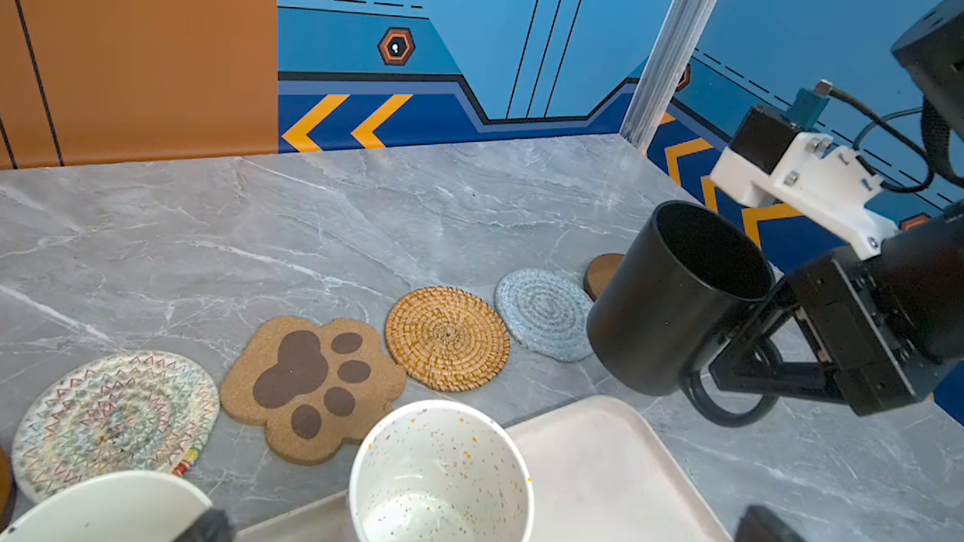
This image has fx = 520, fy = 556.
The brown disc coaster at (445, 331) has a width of 10.3 cm.
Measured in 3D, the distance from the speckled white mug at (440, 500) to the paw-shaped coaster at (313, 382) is 12.3 cm.
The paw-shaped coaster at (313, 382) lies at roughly 37.6 cm from the camera.
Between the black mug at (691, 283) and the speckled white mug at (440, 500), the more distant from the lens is the speckled white mug.
